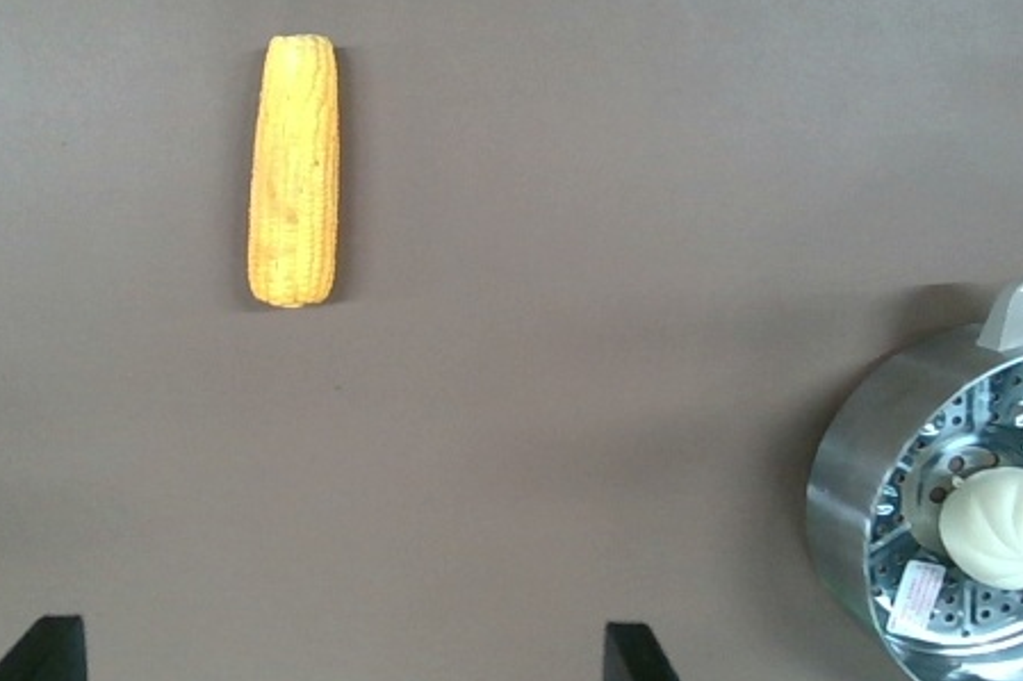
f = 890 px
### If the corn were dragged vertically to the bottom of the photo, would the bottom-left quarter contain it? Return JSON.
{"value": "yes"}

### To push the corn off the farther of the photo's left and right edges, which side of it do I poke, left or right? Return JSON.
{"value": "left"}

### If the steel steamer bowl at (955,408) were nudged toward the picture's centre line, which way would it travel, left or right? Return JSON.
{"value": "left"}

